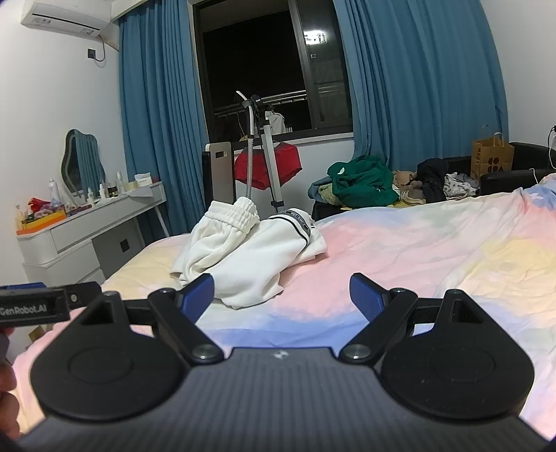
What distance separates point (x=305, y=18) from the camera? No need to be exact. -> Approximately 1.7 m
What is the depth value of point (x=195, y=74)? No need to be exact. -> Approximately 1.9 m
Now find how far point (x=305, y=18) is from point (x=195, y=74). No need to be exact. -> Approximately 1.1 m
Which of the two, point (x=442, y=140) or point (x=236, y=8), is further from the camera? -> Point (x=236, y=8)
